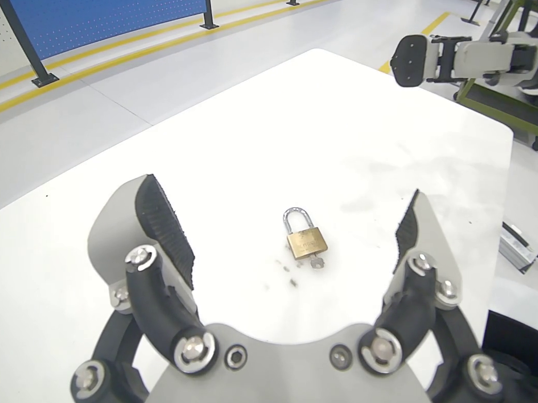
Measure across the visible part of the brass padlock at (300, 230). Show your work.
Physical span ≈ 9.5 cm
Opposite edges: (289, 208), (319, 268)
Span in pixels = √((319 − 289)² + (268 − 208)²) = 67 px
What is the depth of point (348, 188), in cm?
40.7
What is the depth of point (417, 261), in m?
0.085
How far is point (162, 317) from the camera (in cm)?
6.5
